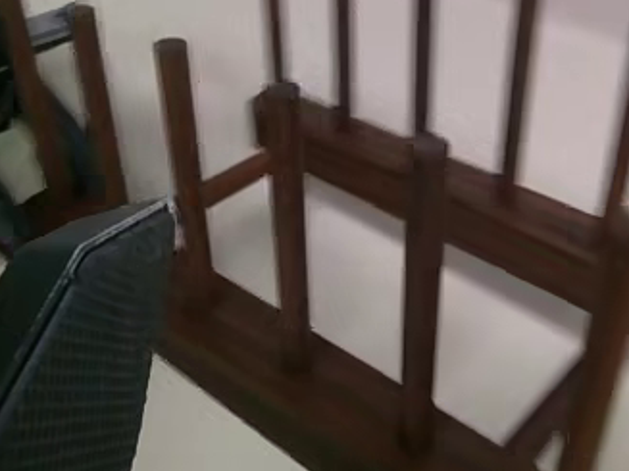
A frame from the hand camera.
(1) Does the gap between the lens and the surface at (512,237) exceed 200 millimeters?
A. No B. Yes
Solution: B.
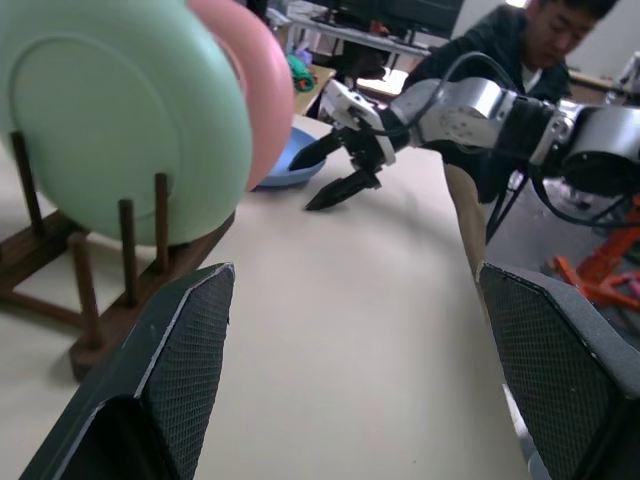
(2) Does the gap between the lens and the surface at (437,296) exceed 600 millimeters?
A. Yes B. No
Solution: B.
